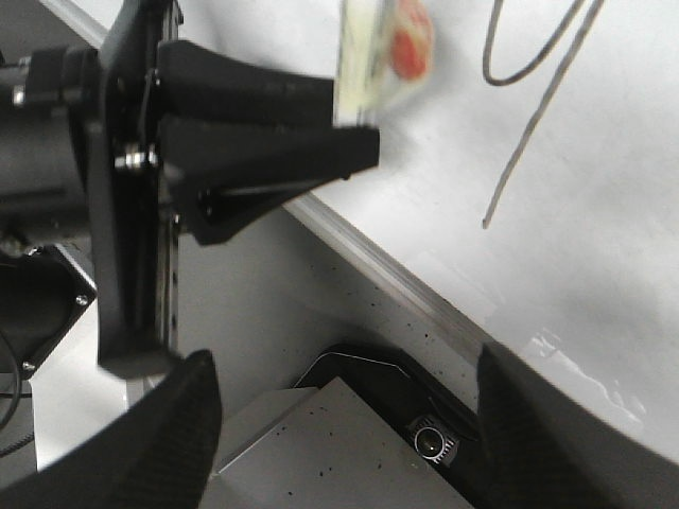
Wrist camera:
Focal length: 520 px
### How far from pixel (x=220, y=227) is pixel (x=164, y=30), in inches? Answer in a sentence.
A string stretched from pixel (x=164, y=30) to pixel (x=220, y=227) would measure 3.0 inches.

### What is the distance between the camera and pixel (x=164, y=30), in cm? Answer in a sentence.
Measured from the camera, pixel (x=164, y=30) is 18.9 centimeters away.

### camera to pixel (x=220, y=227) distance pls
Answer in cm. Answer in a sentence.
From the viewpoint of this photo, pixel (x=220, y=227) is 17.9 centimeters away.

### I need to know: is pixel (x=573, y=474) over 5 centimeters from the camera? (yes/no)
Yes

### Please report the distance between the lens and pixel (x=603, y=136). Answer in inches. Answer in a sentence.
The camera is separated from pixel (x=603, y=136) by 6.3 inches.

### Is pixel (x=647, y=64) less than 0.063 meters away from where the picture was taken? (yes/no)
No

